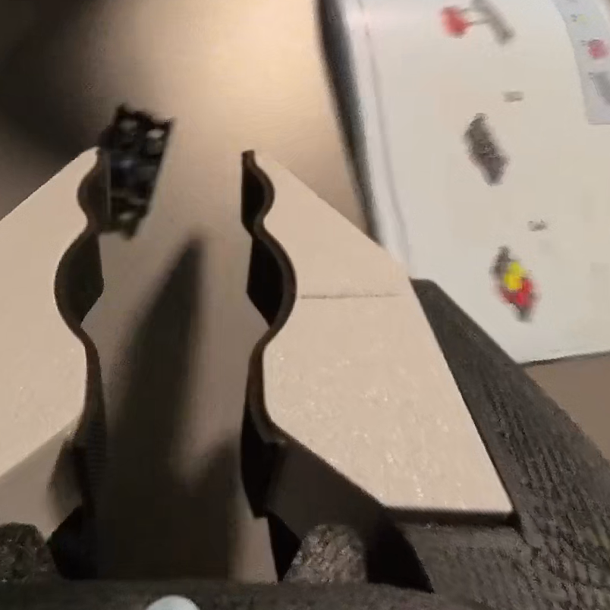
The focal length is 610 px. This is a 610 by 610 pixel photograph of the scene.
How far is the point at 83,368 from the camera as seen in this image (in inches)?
3.04

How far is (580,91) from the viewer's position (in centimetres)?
21.6

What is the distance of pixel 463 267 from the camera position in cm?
19.2

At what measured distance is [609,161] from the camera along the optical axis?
0.219 m

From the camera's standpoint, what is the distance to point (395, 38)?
190mm
